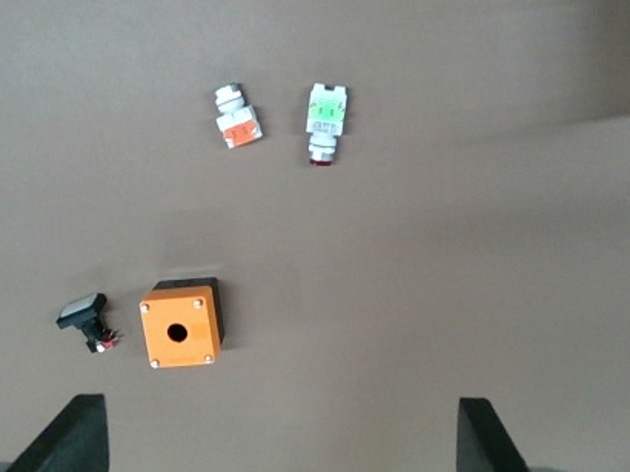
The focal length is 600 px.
Relative to the camera, the spot at column 192, row 269 sits at a depth of 690 mm.
The estimated depth of the spot at column 249, row 362 from the camera is 719 mm.
A string stretched from the spot at column 472, row 202 to the spot at column 447, row 13 would measure 203 mm.
The depth of the spot at column 447, row 13 is 603 mm.
The estimated distance from the spot at column 26, row 159 to the spot at column 306, row 80 is 324 mm.
From the viewpoint of this photo, the spot at column 472, row 202 is 656 mm away.
The distance separating the spot at column 192, row 269 and the spot at column 82, row 60 is roughly 258 mm.
